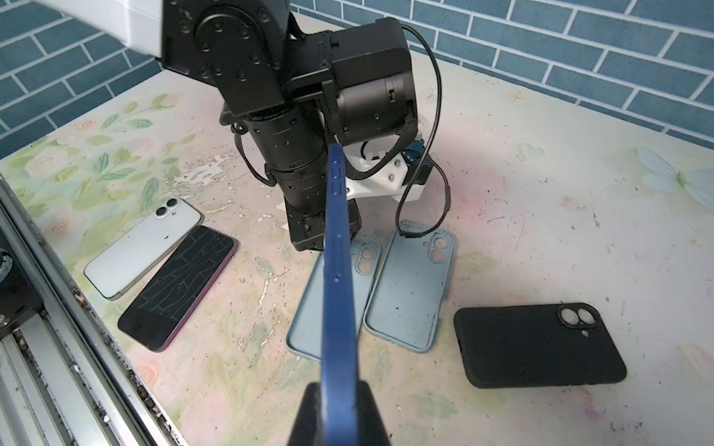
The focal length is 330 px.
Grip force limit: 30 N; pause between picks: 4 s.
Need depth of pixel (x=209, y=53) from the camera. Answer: It's roughly 15.6 centimetres from the lens.
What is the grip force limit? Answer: The grip force limit is 30 N.
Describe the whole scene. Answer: Phones and phone cases are spread over a pale surface with a faded floral pattern, with a blue brick pattern along the back. A black robot arm reaches in from the top, and a long blue strip extends up the middle from the bottom edge. Metal rails run along the left side.
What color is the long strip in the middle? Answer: Blue
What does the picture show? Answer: A black robot arm over a floral-patterned surface with phones and phone cases on it.
